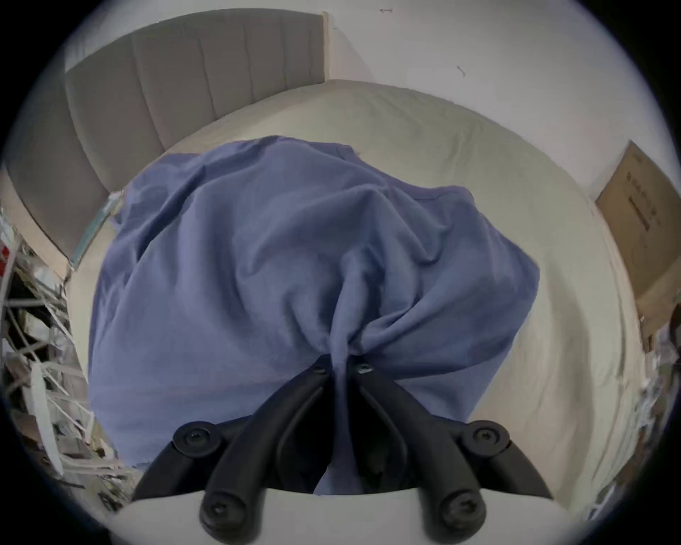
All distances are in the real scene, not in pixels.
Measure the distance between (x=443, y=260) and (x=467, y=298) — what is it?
3.3cm

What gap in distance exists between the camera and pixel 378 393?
7.0 centimetres

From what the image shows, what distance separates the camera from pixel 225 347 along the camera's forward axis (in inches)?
4.43

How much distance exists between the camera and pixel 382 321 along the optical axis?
0.377 ft

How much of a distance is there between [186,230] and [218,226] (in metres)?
0.035

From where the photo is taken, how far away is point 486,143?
293 millimetres

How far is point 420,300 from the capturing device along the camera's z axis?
0.120 m

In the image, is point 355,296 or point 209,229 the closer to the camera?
point 355,296

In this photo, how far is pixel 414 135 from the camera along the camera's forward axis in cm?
25.0

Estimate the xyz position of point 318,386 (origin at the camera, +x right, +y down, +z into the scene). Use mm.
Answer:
(-10, 49, 78)

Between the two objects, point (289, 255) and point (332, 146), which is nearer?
point (289, 255)

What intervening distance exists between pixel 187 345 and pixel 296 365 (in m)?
0.085

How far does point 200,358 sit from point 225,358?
0.073ft

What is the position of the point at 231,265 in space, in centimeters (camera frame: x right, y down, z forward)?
(-8.2, -0.6, 13.8)

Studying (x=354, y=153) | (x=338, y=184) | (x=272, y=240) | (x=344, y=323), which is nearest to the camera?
(x=344, y=323)

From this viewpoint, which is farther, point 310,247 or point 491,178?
point 491,178

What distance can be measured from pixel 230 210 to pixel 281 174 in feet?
0.185

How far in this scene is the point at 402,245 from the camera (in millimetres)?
135

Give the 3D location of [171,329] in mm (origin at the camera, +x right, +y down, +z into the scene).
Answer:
(-132, 44, 117)

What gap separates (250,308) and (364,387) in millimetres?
89

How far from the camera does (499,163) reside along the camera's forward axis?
0.247 m

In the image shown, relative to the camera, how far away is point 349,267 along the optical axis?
5.19 inches

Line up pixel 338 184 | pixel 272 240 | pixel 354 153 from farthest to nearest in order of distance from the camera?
pixel 354 153, pixel 338 184, pixel 272 240
